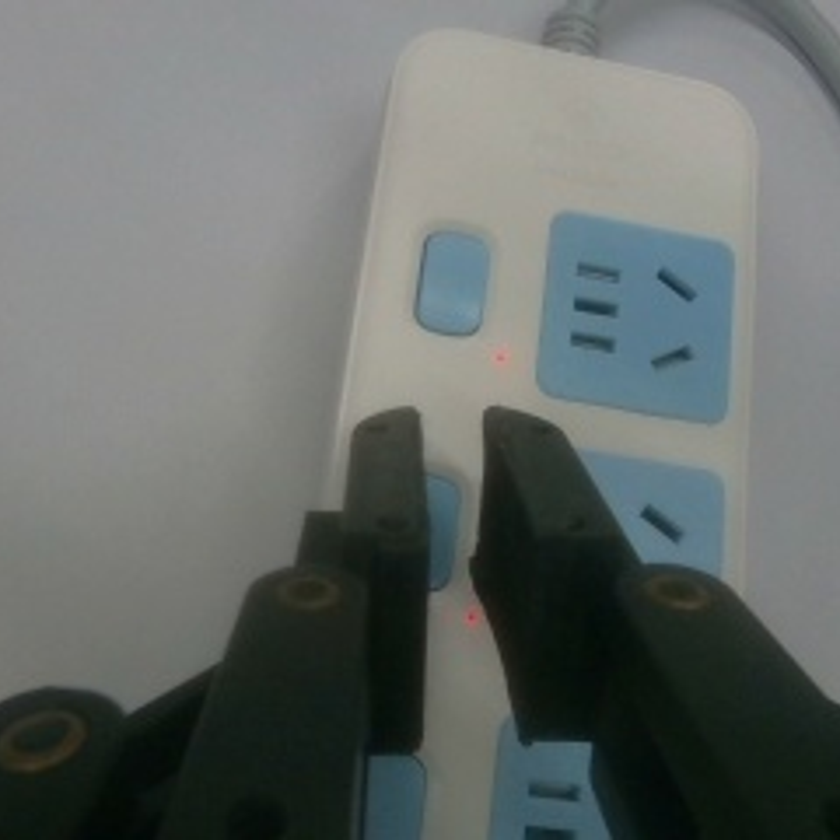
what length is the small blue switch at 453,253 18 mm
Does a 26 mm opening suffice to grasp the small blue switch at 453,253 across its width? Yes
